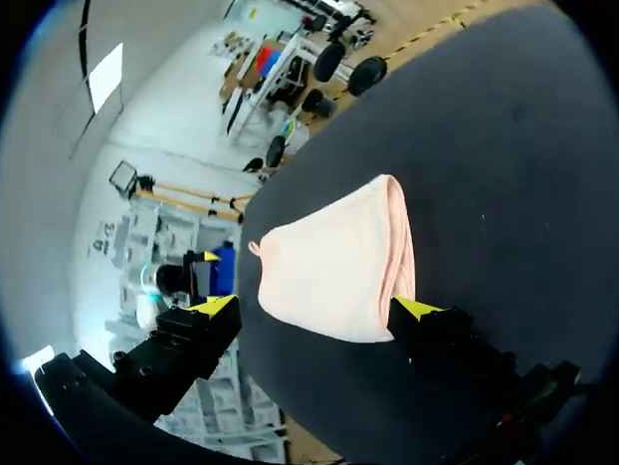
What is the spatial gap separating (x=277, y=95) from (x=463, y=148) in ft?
9.57

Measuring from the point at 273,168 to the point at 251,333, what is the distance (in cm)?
133.8

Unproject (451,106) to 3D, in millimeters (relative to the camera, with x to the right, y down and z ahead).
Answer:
(180, -161, 185)

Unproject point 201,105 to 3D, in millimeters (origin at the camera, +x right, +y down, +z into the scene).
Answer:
(-1456, -1680, 2143)

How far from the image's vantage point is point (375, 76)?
0.87m

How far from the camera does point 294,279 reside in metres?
0.38

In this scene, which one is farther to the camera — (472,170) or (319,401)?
(319,401)

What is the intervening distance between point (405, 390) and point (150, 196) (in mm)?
2189

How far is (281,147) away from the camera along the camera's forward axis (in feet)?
5.27

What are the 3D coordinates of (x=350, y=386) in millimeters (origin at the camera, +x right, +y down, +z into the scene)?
(61, 236, 252)

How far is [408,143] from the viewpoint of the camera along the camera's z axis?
244 millimetres

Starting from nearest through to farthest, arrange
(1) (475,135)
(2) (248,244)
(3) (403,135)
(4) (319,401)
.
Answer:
(1) (475,135), (3) (403,135), (4) (319,401), (2) (248,244)

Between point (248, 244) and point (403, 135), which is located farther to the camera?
point (248, 244)

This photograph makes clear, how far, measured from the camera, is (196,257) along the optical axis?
18.71 inches

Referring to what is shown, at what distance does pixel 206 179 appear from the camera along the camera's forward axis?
2088 millimetres

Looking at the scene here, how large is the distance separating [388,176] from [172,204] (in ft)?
6.78

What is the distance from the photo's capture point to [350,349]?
27.2cm

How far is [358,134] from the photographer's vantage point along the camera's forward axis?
338 mm

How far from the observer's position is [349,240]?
27.6 centimetres

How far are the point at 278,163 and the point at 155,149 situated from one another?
1.56 metres

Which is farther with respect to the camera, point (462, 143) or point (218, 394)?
point (218, 394)

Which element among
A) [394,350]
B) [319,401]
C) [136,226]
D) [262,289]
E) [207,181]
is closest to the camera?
[394,350]

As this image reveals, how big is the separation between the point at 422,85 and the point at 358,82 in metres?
1.02
